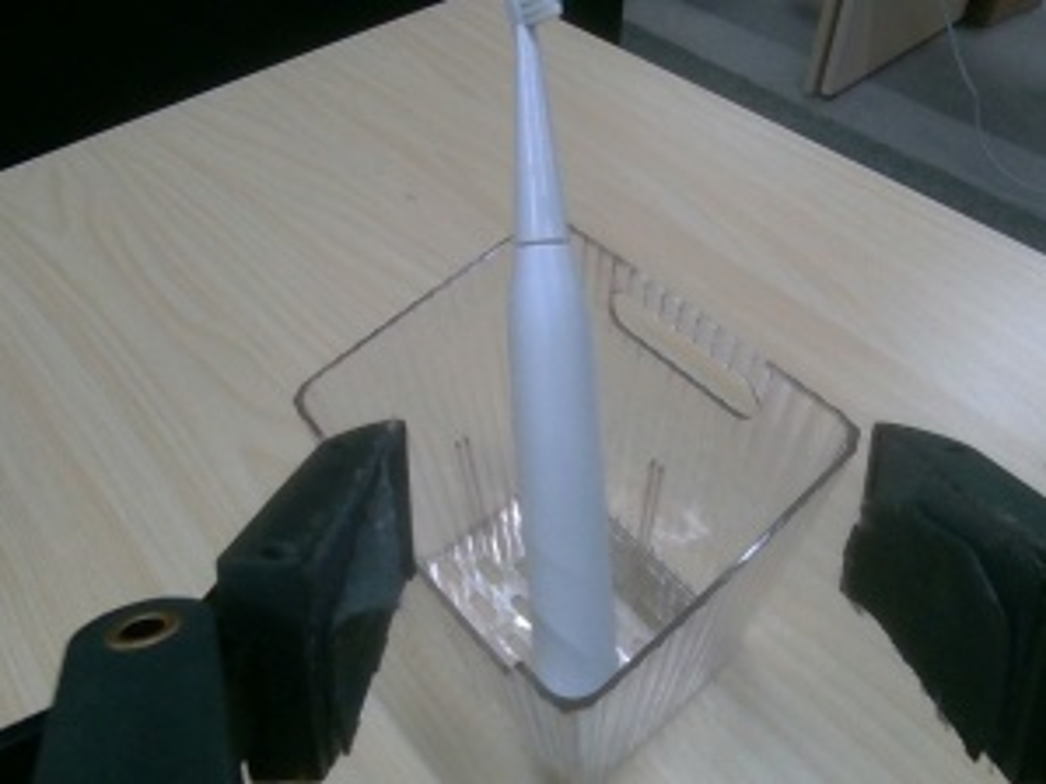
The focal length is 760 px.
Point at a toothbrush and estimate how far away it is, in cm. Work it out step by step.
Pixel: (554, 376)
Edge pixels: (511, 351), (588, 344)
Span in pixels = sqrt((588 - 511)^2 + (351 - 344)^2) = 77 px
Actual span ≈ 2.1 cm
Distance = focal length * actual span / span in pixels = 760 * 2.1 / 77 = 20.7 cm
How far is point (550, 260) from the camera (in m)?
0.202
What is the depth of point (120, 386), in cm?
33.2
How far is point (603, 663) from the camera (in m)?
0.209
